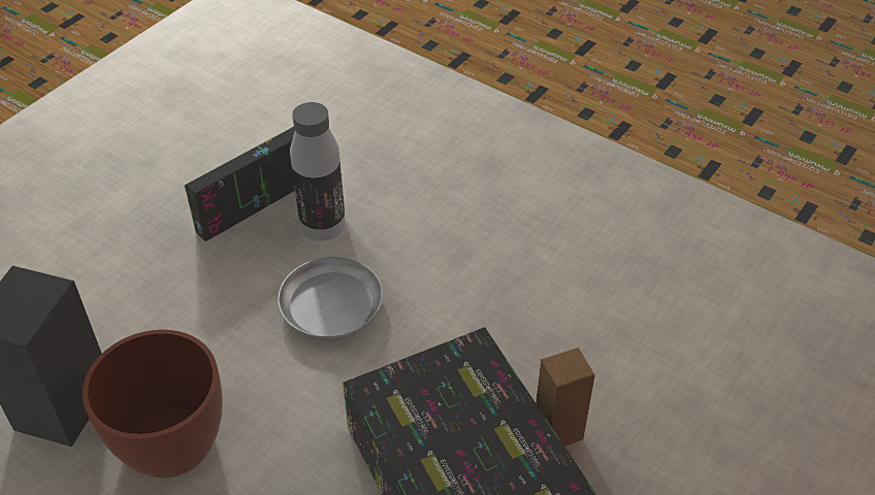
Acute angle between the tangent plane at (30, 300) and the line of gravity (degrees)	90 degrees
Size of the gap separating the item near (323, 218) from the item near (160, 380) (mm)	187 mm
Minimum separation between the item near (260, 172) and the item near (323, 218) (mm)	31 mm
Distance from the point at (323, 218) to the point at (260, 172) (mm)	74 mm
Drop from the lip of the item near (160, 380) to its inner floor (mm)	76 mm
